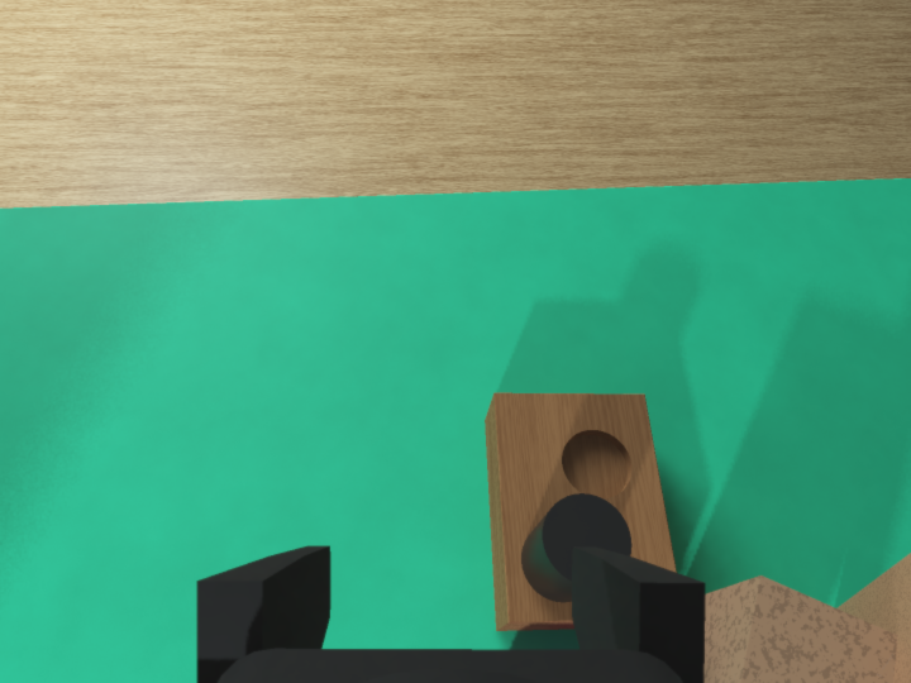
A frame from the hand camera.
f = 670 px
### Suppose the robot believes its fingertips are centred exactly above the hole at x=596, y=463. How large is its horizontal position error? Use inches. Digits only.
6

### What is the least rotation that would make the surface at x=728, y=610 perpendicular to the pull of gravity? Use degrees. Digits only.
90

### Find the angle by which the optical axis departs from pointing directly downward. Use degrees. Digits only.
29

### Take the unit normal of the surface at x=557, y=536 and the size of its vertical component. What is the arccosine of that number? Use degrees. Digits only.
0

